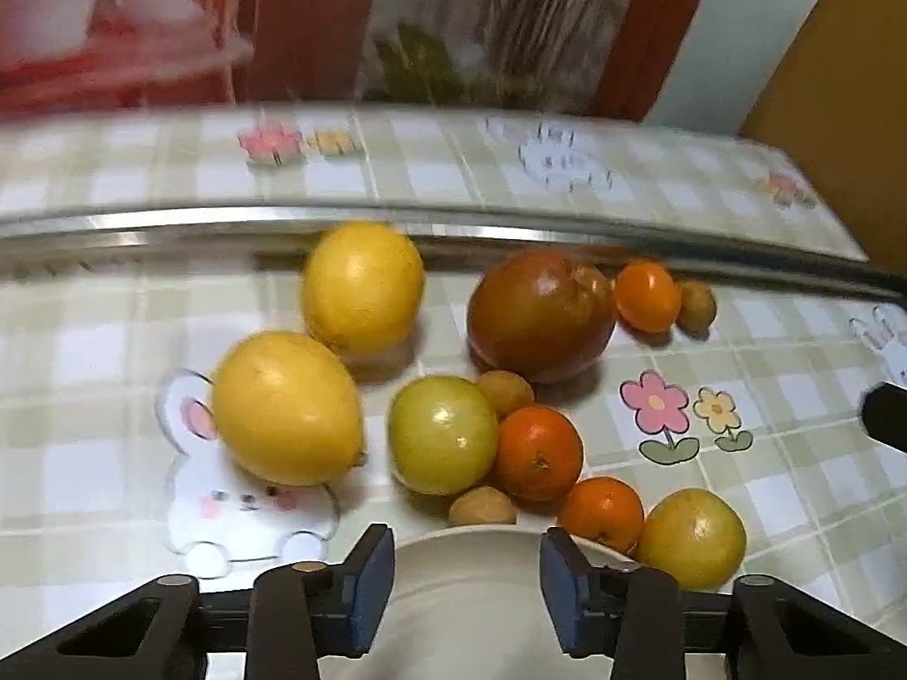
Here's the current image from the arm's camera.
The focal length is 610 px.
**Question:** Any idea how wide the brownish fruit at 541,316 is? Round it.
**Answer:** 7 cm.

